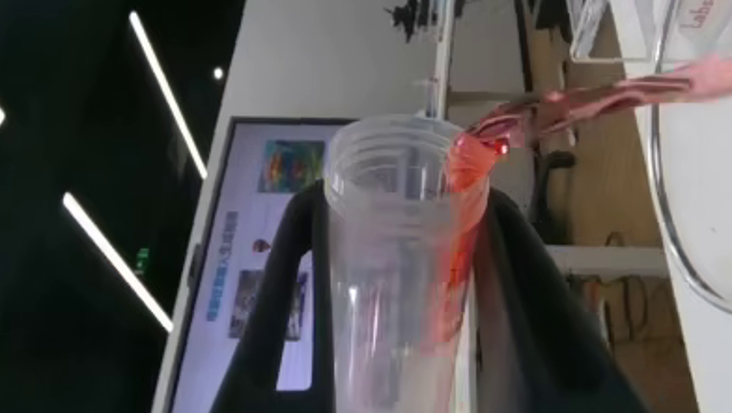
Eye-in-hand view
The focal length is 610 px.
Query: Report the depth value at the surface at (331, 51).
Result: 4.25 m
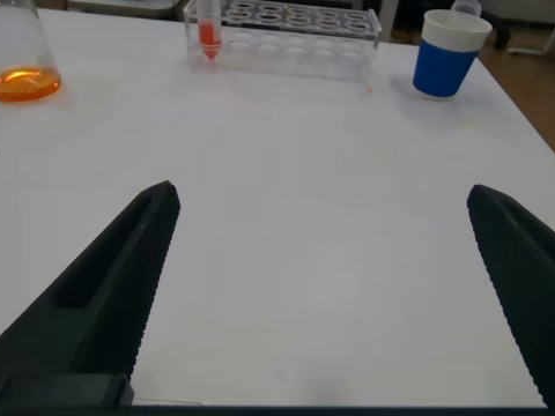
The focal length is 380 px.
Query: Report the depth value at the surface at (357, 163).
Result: 0.38 m
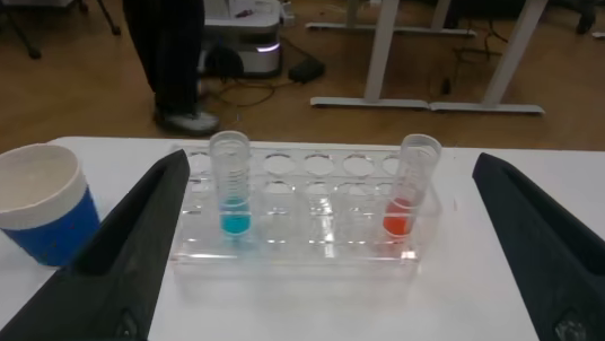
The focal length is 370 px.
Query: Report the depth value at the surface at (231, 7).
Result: 1.88 m
